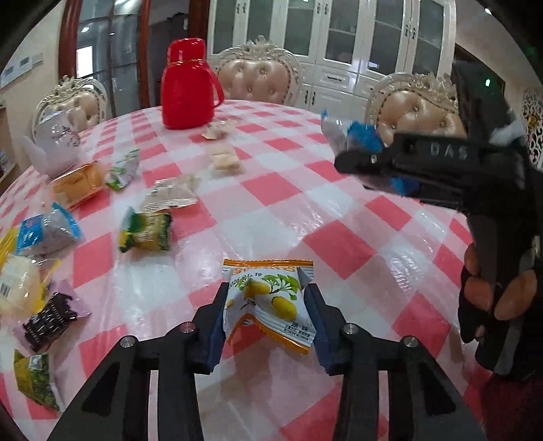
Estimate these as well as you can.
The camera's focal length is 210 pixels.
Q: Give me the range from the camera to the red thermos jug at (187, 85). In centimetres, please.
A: About 34.9 centimetres.
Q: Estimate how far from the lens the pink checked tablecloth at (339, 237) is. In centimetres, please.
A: I'd say 19.5 centimetres.
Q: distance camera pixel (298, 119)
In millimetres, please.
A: Looks like 510 millimetres.
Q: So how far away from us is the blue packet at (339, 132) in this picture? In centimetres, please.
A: Close to 15.3 centimetres.
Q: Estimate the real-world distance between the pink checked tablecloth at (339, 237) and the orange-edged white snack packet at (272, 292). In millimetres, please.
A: I get 121 millimetres.
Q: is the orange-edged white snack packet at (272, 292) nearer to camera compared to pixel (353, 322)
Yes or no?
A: yes
